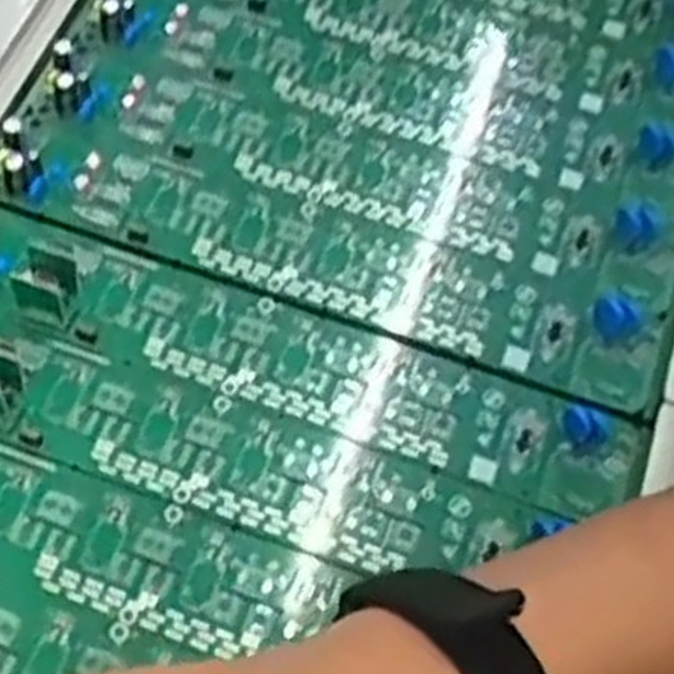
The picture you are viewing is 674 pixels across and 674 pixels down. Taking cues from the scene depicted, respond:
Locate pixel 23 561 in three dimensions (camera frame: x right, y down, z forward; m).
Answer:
(-0.108, 0.077, 0.384)

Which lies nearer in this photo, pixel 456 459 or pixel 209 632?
pixel 209 632

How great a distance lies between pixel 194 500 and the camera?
405mm

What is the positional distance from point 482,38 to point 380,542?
25.8cm

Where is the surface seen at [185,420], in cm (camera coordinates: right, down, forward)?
(-5.6, 3.1, 42.3)

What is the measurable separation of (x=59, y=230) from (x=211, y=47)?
0.122 metres

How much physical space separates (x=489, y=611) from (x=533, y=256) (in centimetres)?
23.0

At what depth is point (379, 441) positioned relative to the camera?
0.430m

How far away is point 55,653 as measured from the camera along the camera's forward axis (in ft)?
1.209

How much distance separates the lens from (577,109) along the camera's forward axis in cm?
53.6

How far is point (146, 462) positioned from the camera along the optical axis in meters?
0.410

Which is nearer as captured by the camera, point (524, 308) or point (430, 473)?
point (430, 473)

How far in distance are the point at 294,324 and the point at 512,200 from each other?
0.114 metres

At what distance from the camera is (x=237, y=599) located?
38.6 centimetres

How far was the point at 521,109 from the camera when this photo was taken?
53.1cm

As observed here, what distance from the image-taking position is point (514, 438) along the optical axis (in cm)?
43.7

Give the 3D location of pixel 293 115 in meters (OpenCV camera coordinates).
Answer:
(-0.020, -0.096, 0.512)

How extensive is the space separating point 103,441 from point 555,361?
0.176 metres

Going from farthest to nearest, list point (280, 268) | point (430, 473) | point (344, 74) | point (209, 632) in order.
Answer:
point (344, 74) → point (280, 268) → point (430, 473) → point (209, 632)

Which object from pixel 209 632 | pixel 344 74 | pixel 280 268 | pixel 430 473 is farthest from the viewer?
pixel 344 74

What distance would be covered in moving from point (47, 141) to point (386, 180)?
14.5 cm

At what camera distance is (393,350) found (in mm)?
454
